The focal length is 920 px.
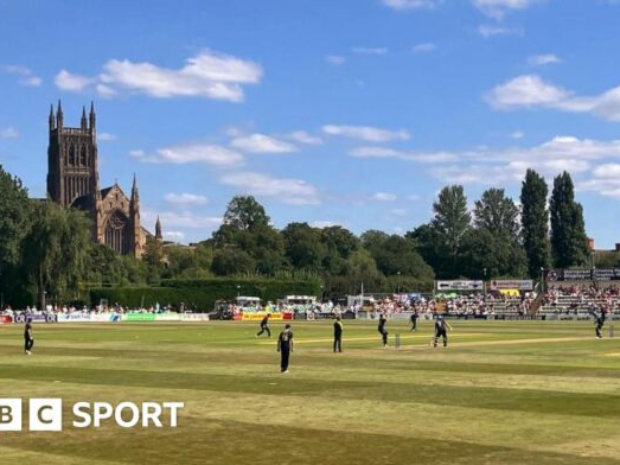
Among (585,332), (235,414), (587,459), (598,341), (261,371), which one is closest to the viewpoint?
(587,459)

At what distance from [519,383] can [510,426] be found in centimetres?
896

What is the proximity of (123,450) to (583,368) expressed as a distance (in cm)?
2132

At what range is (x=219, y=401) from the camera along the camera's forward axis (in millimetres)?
23631

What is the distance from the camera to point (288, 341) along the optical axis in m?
31.5

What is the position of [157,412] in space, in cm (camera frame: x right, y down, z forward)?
(-358, 421, 2172)

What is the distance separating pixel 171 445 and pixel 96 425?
3367 millimetres

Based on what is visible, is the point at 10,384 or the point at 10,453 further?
the point at 10,384

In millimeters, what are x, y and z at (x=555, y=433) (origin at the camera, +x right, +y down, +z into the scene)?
(4850, 3974, 18037)

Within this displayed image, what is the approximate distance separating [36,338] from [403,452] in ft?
158

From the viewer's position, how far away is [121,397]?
2457 centimetres

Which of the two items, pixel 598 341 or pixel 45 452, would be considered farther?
pixel 598 341

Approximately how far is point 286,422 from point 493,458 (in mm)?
5637

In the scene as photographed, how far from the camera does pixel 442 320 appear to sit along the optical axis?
154 ft

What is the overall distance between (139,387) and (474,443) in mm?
13062

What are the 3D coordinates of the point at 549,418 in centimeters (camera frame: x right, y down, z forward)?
(531, 411, 2022)

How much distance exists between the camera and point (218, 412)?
70.7 ft

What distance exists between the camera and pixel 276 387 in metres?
27.3

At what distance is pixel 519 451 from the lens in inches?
635

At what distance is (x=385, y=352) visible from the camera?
4284cm

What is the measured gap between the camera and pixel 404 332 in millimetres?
66230

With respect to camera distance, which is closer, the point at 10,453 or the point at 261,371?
the point at 10,453

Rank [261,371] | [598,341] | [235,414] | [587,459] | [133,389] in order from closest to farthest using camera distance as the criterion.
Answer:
[587,459], [235,414], [133,389], [261,371], [598,341]
